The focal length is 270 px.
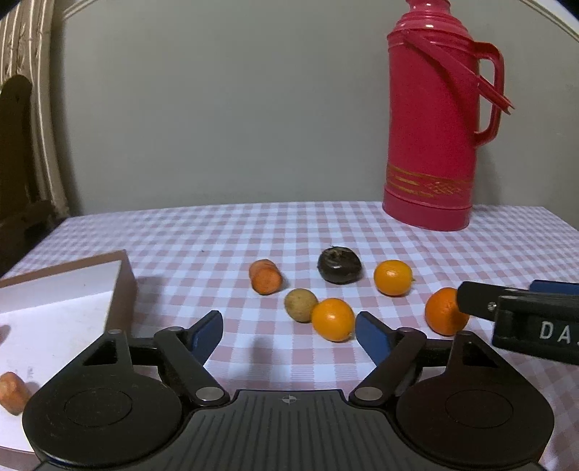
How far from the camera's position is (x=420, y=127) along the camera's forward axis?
0.997 feet

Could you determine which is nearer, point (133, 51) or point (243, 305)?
point (243, 305)

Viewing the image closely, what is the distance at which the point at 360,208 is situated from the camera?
0.427 metres

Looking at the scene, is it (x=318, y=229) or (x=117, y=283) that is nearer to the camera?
(x=117, y=283)

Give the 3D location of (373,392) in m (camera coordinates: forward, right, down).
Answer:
(0.061, 0.022, 0.038)

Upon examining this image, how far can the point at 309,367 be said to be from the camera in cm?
17.3

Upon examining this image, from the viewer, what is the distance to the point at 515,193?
17.56 inches

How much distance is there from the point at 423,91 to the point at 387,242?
20.9 centimetres

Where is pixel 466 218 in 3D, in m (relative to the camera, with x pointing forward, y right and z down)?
(0.346, 0.270, -0.047)

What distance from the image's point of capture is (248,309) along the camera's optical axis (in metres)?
0.229

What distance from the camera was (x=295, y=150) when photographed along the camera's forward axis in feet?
1.491

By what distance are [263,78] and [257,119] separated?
0.253ft

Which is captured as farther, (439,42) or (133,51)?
(133,51)

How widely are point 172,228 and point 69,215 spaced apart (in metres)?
0.396

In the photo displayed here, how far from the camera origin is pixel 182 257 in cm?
31.2

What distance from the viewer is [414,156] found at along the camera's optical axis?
1.079 ft

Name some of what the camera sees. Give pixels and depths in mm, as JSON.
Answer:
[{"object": "red thermos", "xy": [431, 120], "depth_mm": 289}]

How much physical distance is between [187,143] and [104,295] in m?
0.330
